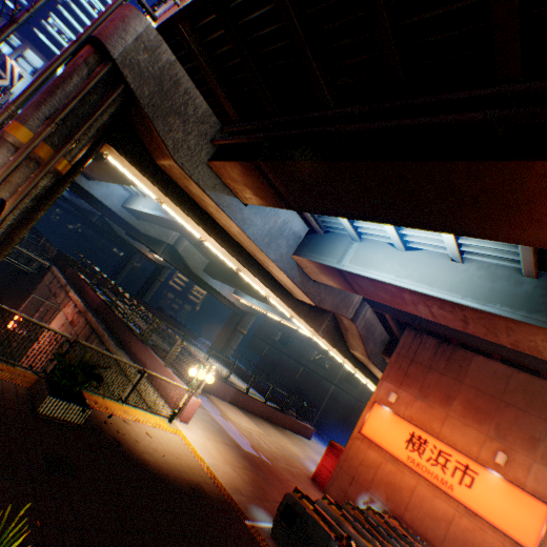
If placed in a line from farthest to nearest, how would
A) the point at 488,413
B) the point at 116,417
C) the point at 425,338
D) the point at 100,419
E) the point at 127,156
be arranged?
1. the point at 425,338
2. the point at 488,413
3. the point at 127,156
4. the point at 116,417
5. the point at 100,419

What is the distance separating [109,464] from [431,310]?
9.80 m

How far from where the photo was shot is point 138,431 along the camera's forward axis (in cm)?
943

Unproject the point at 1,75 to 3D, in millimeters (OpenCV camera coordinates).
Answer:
(-27006, -19733, 31159)

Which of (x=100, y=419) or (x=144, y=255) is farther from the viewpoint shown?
(x=144, y=255)

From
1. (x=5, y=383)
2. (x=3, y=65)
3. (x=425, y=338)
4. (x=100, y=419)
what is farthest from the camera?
(x=3, y=65)

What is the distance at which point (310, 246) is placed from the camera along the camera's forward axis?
13869 millimetres

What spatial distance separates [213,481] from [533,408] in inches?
490

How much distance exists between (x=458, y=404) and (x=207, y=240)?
12783mm

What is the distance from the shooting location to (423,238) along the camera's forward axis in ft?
35.3

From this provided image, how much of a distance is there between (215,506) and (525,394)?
12766 millimetres

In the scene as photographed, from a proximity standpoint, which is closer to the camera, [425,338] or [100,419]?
[100,419]

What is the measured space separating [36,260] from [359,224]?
29436 mm

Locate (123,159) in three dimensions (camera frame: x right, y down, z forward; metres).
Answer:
(-4.76, -3.64, 10.26)

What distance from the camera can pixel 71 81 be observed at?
316 inches

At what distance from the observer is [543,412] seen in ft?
44.5

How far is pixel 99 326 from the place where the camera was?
18543mm

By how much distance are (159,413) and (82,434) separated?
446cm

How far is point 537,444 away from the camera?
13227 millimetres

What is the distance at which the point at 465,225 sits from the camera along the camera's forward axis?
654 centimetres

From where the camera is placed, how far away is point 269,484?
40.7 ft

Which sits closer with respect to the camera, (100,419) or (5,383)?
(5,383)

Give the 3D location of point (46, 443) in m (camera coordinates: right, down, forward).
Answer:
(-4.32, 3.20, 6.42)
